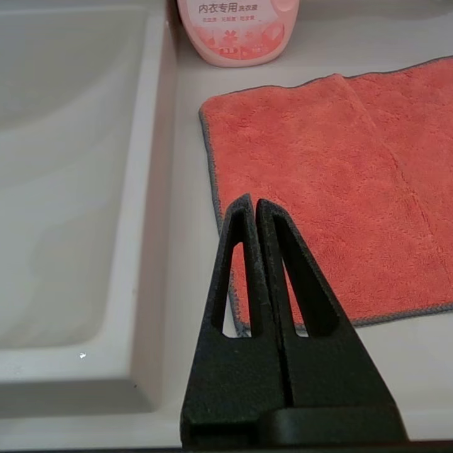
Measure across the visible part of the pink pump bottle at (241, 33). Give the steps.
Actual size ≈ 9.0 cm
Edge pixels: (187, 33), (291, 33)
Size in pixels = 291 - 187 = 104 px
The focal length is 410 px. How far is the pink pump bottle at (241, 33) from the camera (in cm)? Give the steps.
Depth = focal length · actual size / size in pixels = 410 · 9.0 / 104 = 35.5 cm
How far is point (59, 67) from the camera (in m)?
0.371
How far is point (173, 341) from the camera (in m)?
0.247
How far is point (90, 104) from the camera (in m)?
0.379
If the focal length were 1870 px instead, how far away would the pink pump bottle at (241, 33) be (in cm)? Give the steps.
Depth = focal length · actual size / size in pixels = 1870 · 9.0 / 104 = 161.8 cm
